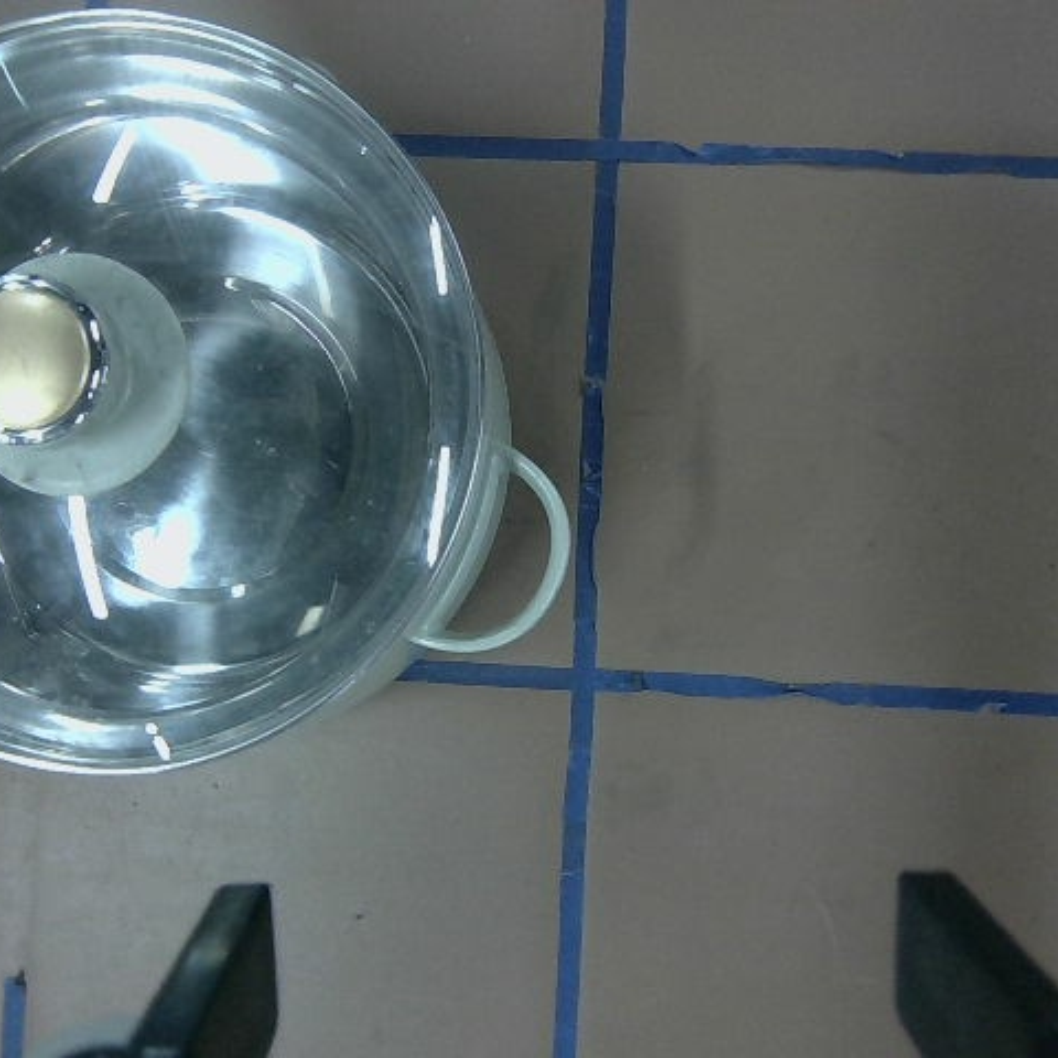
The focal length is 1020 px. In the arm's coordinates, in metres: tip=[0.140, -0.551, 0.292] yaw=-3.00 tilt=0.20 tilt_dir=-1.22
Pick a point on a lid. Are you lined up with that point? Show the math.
Lid: pixel (137, 331)
Spot straight below the gripper: (563, 729)
Offset right in the picture ≈ -0.119 m
Offset up in the picture ≈ 0.129 m
Picture right, in the arm's axes = (cos(yaw), sin(yaw)) = (cos(-3.00), sin(-3.00)) = (-0.990, -0.141)
Picture up, in the arm's axes = (-sin(yaw), cos(yaw)) = (0.141, -0.990)
Move = offset right × picture right + offset up × picture up = -0.119 × (-0.990, -0.141) + 0.129 × (0.141, -0.990) = (0.136, -0.111) m
Target = tip + move = (0.140, -0.551) + (0.136, -0.111) = (0.276, -0.662) m
Distance to move = √(0.136² + (-0.111)²) = 0.176 m
Lined up (within 0.02 m)? 0.176 ≥ 0.02, so no
